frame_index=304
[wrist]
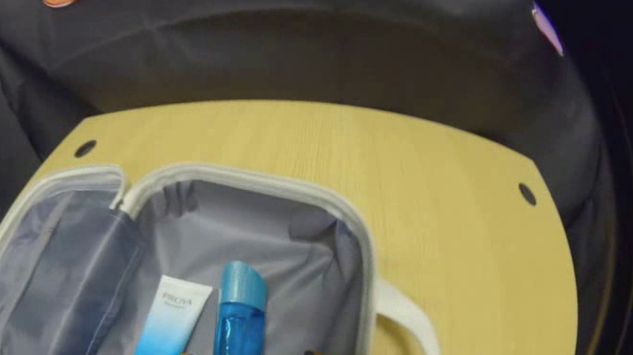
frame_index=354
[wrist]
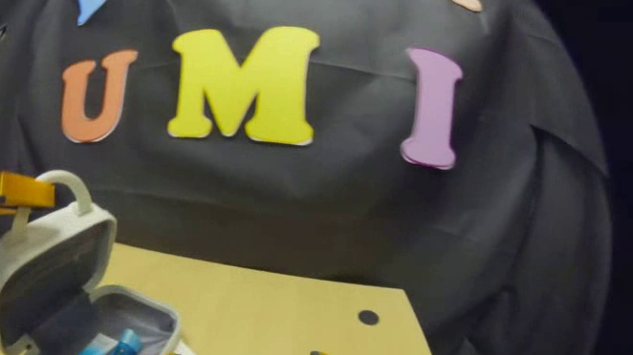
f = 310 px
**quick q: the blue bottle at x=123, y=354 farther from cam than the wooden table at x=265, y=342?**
no

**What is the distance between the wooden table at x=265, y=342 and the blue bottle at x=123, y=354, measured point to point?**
10.1 inches

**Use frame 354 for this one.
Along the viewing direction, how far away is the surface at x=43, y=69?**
27.6 inches

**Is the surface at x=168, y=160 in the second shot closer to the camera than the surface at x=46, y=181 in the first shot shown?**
no

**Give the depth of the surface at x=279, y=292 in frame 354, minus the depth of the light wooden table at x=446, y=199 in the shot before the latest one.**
11.0 inches

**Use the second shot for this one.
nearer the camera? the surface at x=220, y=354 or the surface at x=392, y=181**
the surface at x=220, y=354

